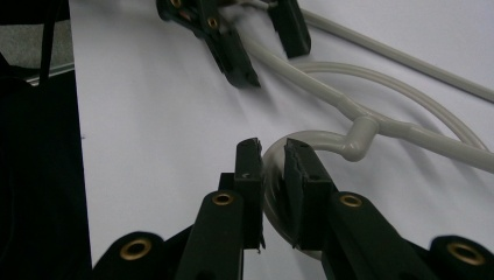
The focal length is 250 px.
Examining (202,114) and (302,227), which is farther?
(202,114)

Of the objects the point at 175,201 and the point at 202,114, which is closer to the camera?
the point at 175,201

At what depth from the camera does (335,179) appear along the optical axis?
0.163 metres

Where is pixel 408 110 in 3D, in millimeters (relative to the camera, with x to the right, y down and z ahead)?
(119, -22, 186)

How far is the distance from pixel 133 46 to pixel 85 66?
45 millimetres

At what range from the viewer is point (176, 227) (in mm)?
153

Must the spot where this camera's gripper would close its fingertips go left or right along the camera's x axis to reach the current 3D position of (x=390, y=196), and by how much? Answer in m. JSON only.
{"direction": "right", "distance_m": 0.081}

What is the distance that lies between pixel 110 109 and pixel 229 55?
10.5 centimetres

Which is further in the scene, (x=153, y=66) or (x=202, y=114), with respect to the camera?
(x=153, y=66)

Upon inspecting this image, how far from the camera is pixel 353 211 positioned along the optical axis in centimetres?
6.1

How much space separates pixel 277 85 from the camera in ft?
0.662

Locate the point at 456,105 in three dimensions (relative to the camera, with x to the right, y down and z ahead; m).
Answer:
(0.155, -0.025, 0.186)

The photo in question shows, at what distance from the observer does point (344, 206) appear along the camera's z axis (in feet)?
0.206

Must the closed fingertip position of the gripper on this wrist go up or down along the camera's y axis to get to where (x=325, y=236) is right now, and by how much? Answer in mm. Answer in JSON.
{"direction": "down", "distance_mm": 20}

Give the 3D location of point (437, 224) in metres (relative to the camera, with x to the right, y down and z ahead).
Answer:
(0.112, 0.050, 0.147)

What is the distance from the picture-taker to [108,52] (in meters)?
0.230

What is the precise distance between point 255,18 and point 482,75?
0.633 ft

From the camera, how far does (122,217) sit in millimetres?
159

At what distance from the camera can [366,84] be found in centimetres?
19.8

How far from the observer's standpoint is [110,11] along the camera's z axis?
258 millimetres

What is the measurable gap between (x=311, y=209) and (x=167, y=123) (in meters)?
0.147

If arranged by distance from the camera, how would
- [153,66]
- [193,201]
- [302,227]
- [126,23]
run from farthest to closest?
[126,23], [153,66], [193,201], [302,227]

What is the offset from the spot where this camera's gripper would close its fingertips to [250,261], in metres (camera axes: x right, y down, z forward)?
(-0.007, 0.061, 0.030)

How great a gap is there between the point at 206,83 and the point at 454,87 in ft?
0.631

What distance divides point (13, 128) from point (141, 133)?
0.144 meters

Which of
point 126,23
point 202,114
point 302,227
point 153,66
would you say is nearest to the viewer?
point 302,227

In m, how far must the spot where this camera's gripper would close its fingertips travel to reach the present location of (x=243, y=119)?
0.080
